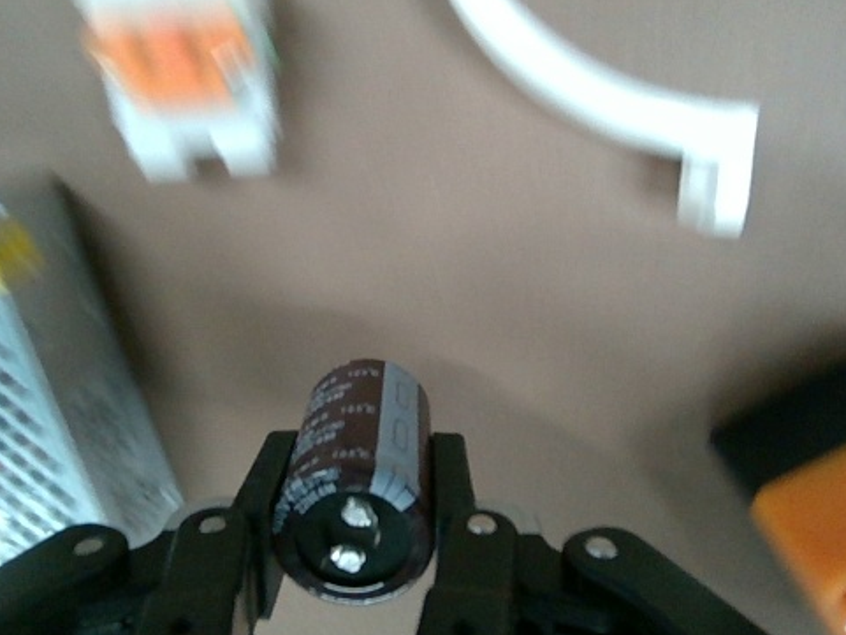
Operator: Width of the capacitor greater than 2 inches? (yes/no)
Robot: No
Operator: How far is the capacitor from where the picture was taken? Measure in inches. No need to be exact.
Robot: It's 5 inches away.
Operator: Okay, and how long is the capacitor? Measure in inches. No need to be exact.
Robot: About 2 inches, I think.
